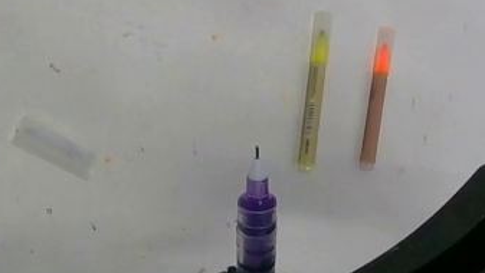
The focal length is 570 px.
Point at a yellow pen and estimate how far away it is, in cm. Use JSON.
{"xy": [323, 19], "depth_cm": 42.4}
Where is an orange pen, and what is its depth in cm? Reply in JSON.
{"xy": [387, 33], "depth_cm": 47.6}
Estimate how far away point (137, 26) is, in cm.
32.6
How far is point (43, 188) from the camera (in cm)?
29.5
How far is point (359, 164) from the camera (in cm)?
46.0
